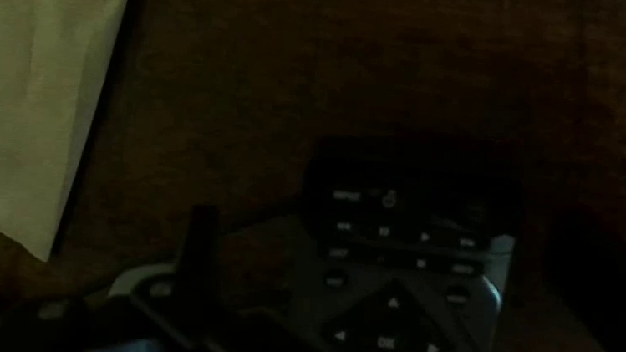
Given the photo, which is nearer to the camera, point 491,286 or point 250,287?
point 491,286

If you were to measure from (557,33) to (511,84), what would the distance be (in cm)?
1.9

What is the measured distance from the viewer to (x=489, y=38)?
0.617ft

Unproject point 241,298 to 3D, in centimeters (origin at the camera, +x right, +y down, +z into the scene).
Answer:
(-2.8, 4.7, 23.5)

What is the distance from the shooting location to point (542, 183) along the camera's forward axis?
0.19 m

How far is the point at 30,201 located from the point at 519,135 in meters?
0.20

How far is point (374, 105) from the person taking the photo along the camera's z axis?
20.5 centimetres

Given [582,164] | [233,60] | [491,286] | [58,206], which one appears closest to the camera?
[491,286]

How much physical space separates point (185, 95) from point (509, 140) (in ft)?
0.39

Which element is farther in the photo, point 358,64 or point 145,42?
point 145,42

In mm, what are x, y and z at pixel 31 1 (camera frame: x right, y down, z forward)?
(-117, -73, 246)

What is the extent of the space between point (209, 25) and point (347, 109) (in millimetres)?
62

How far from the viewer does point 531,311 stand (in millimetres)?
196

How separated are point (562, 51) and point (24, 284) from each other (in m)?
0.24

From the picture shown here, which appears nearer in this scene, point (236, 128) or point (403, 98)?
point (403, 98)

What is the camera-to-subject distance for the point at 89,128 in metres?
0.25

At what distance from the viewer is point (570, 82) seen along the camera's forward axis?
0.18 m

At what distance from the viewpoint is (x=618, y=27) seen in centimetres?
17.5

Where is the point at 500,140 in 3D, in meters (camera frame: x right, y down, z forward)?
(0.057, -0.011, 0.192)

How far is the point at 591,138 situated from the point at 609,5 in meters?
0.04

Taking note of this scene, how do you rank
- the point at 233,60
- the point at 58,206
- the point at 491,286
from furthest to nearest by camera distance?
the point at 58,206 > the point at 233,60 > the point at 491,286

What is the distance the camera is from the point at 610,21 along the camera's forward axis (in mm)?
175

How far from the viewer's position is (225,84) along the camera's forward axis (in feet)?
0.74
